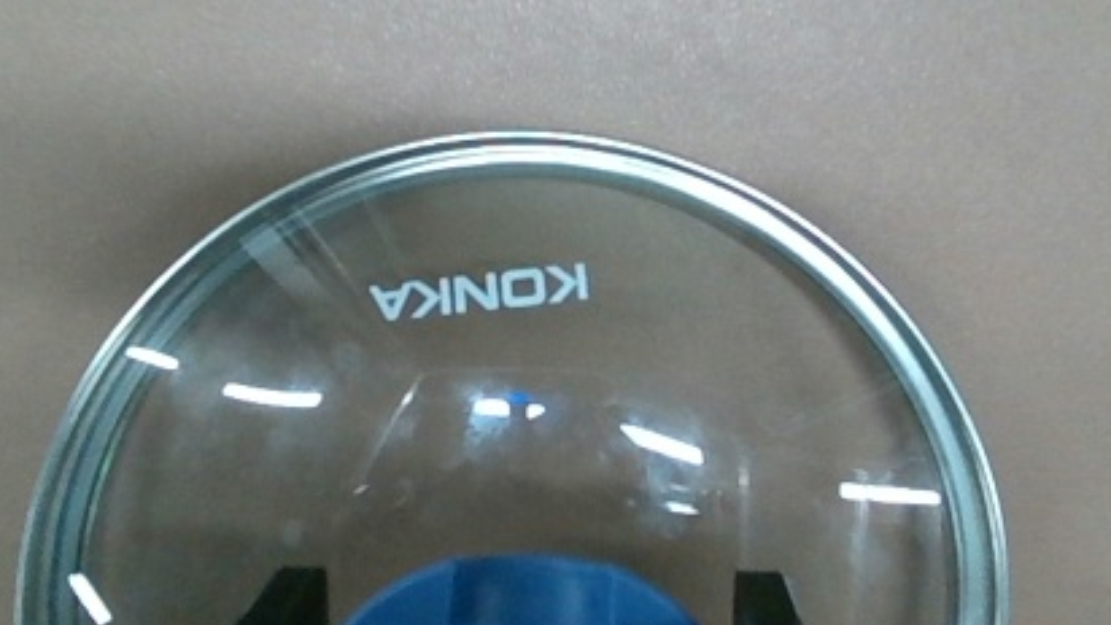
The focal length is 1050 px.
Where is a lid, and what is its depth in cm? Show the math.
Pixel: (481, 343)
Edges: (60, 434), (980, 447)
Apparent size = sqrt((980 - 60)^2 + (447 - 434)^2) = 920 px
Physical size ≈ 15.8 cm
Depth = focal length * physical size / apparent size = 1050 * 15.8 / 920 = 18.0 cm
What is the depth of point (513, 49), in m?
0.19
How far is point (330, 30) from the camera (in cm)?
18.3
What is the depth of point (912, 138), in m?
0.20
